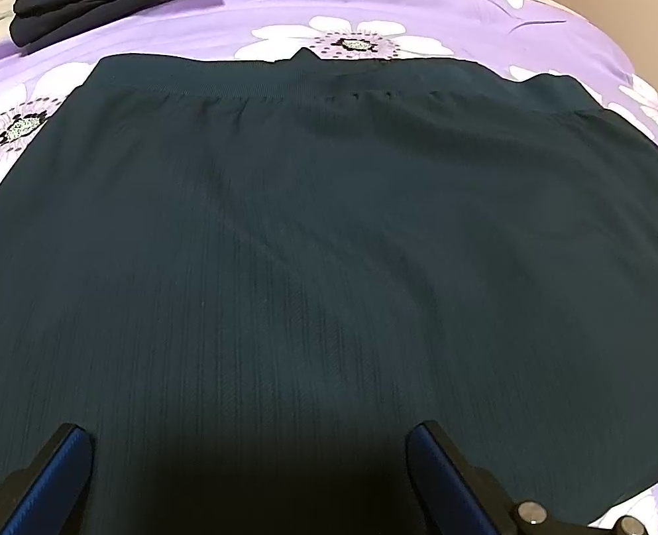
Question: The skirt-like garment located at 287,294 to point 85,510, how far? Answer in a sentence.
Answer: The vector from the skirt-like garment located at 287,294 to point 85,510 has a length of 3.7 in.

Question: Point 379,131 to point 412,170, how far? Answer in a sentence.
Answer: The vector from point 379,131 to point 412,170 has a length of 1.4 in.

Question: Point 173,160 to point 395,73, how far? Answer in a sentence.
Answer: The vector from point 173,160 to point 395,73 has a length of 6.8 in.

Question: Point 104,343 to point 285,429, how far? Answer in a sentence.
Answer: The vector from point 104,343 to point 285,429 has a length of 2.6 in.

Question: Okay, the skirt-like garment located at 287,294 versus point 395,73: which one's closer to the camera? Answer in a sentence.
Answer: From the camera's viewpoint, the closer of the skirt-like garment located at 287,294 and point 395,73 is the skirt-like garment located at 287,294.

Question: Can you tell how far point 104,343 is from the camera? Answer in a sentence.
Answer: Point 104,343 lies at roughly 4.6 in from the camera.

